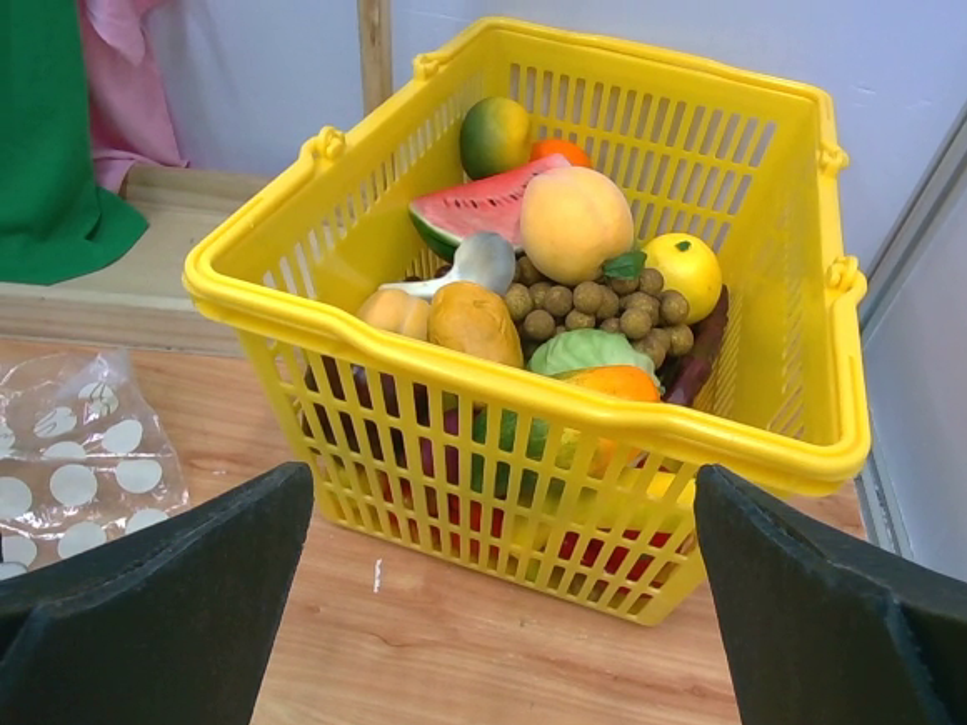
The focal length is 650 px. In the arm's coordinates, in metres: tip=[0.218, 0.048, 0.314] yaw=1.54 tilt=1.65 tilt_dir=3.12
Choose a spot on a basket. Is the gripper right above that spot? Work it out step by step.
Basket: at (502, 392)
Where the gripper would land: below the picture
Offset right in the picture ≈ 0.004 m
Offset up in the picture ≈ 0.103 m
Picture right, in the arm's axes = (cos(yaw), sin(yaw)) = (cos(1.54), sin(1.54)) = (0.031, 1.000)
Picture up, in the arm's axes = (-sin(yaw), cos(yaw)) = (-1.000, 0.031)
Move = offset right × picture right + offset up × picture up = 0.004 × (0.031, 1.000) + 0.103 × (-1.000, 0.031) = (-0.103, 0.007) m
Goal = tip + move = (0.218, 0.048) + (-0.103, 0.007) = (0.115, 0.055) m
Distance to move = √((-0.103)² + 0.007²) = 0.103 m
Lined up (within 0.02 m)? 0.103 ≥ 0.02, so no
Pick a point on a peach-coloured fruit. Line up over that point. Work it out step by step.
Peach-coloured fruit: at (576, 225)
Where the gripper would land: below the picture
Offset right in the picture ≈ 0.050 m
Offset up in the picture ≈ 0.295 m
Picture right, in the arm's axes = (cos(yaw), sin(yaw)) = (cos(1.54), sin(1.54)) = (0.031, 1.000)
Picture up, in the arm's axes = (-sin(yaw), cos(yaw)) = (-1.000, 0.031)
Move = offset right × picture right + offset up × picture up = 0.050 × (0.031, 1.000) + 0.295 × (-1.000, 0.031) = (-0.293, 0.059) m
Goal = tip + move = (0.218, 0.048) + (-0.293, 0.059) = (-0.075, 0.107) m
Distance to move = √((-0.293)² + 0.059²) = 0.299 m
Lined up to begin with (within 0.02 m)? 0.299 ≥ 0.02, so no
